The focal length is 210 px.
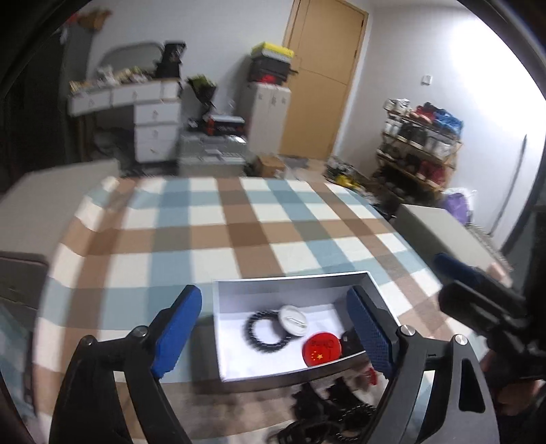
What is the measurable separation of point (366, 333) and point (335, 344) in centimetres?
13.5

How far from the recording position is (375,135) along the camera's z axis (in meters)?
1.825

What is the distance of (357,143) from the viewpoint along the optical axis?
207.4cm

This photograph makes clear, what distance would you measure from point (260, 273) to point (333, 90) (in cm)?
239.1

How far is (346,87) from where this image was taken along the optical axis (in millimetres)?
1886

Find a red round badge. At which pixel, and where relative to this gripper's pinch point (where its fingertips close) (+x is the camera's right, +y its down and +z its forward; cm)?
[322, 348], offset (5.4, 9.1, 7.0)

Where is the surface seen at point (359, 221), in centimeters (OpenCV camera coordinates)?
(20.5, -3.0, 47.4)

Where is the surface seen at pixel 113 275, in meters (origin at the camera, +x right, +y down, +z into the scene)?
(-0.222, 0.057, 0.226)

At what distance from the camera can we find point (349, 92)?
1.919 metres

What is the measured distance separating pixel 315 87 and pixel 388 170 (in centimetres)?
117.0

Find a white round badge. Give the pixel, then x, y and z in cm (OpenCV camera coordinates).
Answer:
(293, 321), at (2.3, 10.1, 22.6)

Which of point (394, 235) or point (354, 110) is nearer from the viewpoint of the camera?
point (394, 235)

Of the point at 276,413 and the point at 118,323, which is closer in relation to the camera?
the point at 276,413

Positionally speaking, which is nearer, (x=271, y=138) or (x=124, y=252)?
(x=124, y=252)

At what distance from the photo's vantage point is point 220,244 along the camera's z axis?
12.70 inches

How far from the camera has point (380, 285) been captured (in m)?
0.316

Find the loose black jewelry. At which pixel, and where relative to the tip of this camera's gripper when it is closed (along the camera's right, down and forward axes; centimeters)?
(324, 410), offset (5.0, 13.6, 1.5)

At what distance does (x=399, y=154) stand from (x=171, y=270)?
5.771 ft

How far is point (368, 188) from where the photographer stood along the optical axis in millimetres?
1791

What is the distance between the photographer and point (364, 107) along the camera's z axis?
1865 millimetres

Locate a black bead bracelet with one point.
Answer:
[266, 331]

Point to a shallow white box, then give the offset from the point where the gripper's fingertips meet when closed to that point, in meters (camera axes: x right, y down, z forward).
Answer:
[290, 278], offset (0.018, 0.011, 0.081)
